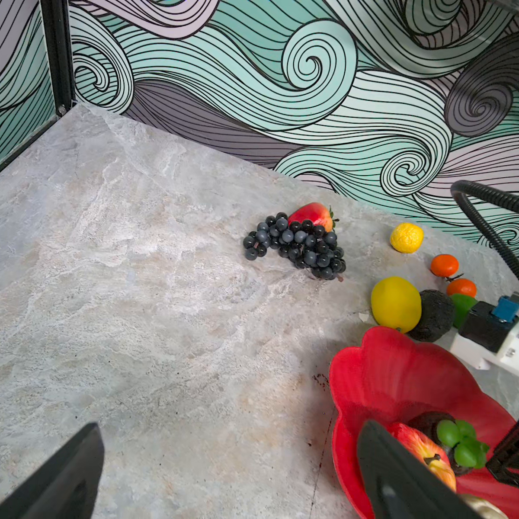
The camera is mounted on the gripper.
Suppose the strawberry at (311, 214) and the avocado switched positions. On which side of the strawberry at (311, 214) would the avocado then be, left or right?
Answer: Left.
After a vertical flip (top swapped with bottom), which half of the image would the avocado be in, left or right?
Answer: Right.
